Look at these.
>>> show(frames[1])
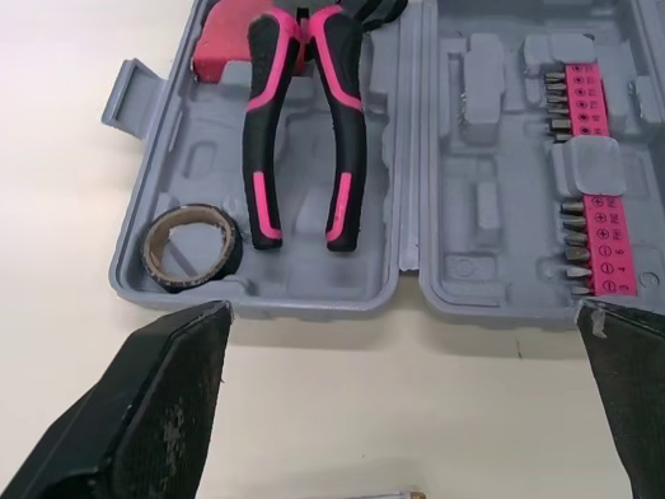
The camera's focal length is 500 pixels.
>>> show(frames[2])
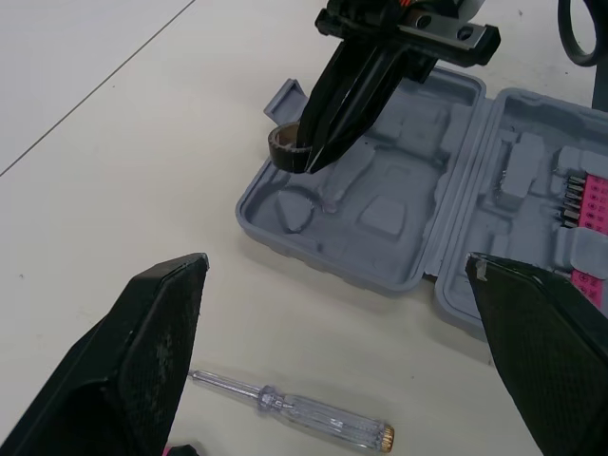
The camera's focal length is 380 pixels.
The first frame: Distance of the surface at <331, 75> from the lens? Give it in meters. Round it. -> 0.20
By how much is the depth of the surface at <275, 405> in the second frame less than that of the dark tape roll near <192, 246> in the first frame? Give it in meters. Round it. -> 0.04
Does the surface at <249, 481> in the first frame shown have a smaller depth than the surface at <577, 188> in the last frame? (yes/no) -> Yes
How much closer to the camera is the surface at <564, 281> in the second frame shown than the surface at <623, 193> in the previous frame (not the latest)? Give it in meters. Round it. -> 0.13
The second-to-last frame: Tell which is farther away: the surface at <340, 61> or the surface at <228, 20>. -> surface at <228, 20>
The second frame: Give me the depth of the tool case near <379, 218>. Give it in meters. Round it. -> 0.24
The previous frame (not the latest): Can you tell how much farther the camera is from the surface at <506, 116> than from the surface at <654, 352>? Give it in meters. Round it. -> 0.17
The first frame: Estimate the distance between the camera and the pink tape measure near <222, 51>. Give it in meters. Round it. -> 0.27
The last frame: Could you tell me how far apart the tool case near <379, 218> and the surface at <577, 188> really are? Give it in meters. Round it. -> 0.13
